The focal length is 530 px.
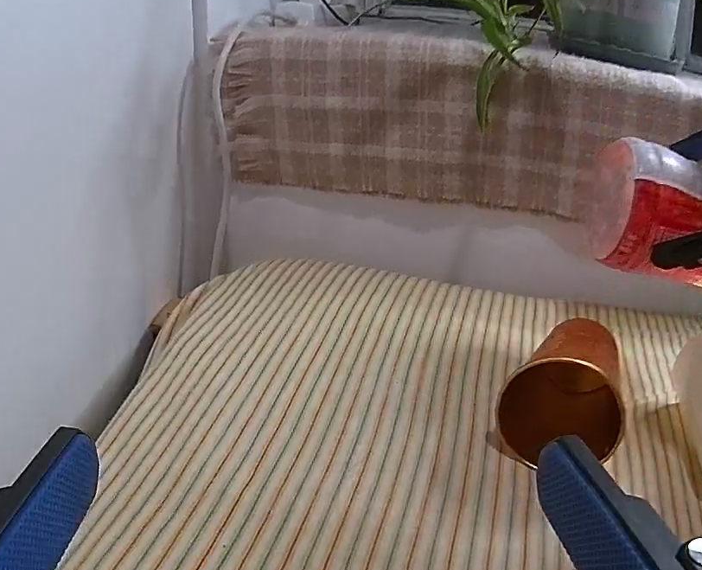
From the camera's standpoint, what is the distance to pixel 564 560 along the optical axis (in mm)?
217

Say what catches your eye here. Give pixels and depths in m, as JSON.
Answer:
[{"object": "copper cup", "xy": [566, 401], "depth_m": 0.301}, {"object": "striped cloth", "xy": [311, 475], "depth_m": 0.265}]

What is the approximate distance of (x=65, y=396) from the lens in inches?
12.32

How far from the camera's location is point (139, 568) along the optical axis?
20.5 cm

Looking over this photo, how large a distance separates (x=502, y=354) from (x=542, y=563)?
0.17 m

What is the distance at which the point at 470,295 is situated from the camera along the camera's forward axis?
433 millimetres

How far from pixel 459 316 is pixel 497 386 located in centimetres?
8.2

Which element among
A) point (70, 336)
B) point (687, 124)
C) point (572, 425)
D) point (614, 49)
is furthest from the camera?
point (614, 49)

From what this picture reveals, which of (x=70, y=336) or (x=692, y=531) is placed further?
(x=70, y=336)

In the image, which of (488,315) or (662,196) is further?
(488,315)

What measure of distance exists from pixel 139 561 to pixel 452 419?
19.0 cm

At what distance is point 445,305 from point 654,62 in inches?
11.94

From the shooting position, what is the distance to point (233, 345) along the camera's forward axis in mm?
358

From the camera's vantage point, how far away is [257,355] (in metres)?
0.35

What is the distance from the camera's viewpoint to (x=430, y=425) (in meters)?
0.30

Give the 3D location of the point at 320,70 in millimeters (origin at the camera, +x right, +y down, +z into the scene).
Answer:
(-23, -170, 399)

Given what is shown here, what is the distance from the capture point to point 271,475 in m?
0.26

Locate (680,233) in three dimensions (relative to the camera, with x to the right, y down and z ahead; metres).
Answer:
(0.185, -0.028, 0.257)
